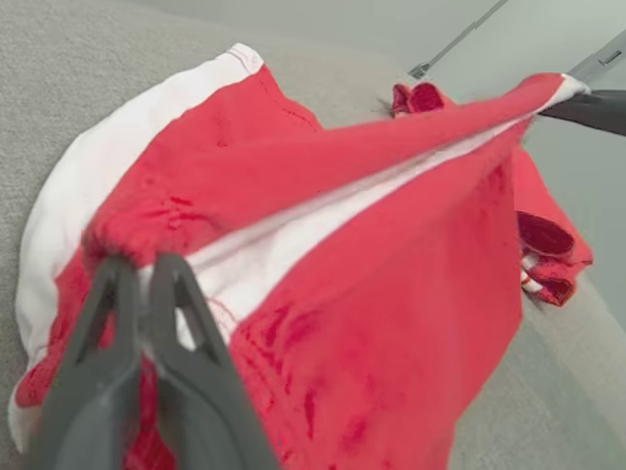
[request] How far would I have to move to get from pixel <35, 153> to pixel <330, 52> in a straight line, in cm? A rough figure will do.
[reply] 38 centimeters
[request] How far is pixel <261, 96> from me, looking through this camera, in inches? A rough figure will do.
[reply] 14 inches
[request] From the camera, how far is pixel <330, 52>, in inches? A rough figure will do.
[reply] 22 inches
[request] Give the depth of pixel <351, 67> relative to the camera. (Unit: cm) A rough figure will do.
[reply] 56 centimeters
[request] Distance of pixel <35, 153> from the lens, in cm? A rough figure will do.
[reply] 22 centimeters
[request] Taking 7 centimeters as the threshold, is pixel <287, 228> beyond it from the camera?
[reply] yes
